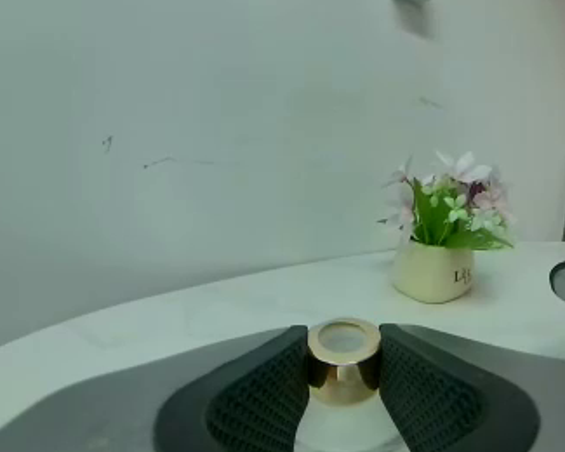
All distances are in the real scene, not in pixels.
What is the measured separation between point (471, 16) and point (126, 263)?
90.4 centimetres

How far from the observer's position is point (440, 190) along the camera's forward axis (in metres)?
0.252

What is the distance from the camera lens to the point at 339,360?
91 mm

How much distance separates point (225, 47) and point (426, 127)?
408 mm

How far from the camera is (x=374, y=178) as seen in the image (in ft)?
1.494

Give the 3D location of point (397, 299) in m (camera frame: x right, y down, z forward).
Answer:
(0.147, 0.101, 0.320)

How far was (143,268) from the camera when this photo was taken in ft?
1.298

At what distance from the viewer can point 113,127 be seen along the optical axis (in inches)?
13.48

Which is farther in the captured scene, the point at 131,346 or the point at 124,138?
the point at 124,138

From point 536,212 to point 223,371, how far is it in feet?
3.394

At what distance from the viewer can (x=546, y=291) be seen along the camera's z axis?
267 mm

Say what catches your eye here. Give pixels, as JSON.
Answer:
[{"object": "small clear bottle", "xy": [345, 449]}]

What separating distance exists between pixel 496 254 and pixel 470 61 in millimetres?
461

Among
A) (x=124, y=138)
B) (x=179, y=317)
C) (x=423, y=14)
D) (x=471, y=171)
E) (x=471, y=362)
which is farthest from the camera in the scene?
(x=423, y=14)

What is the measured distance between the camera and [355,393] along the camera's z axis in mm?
94

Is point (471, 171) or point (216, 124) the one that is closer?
point (471, 171)

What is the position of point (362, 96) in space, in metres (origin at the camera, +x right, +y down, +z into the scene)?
(0.136, -0.230, 0.414)

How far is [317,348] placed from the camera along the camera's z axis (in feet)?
0.320
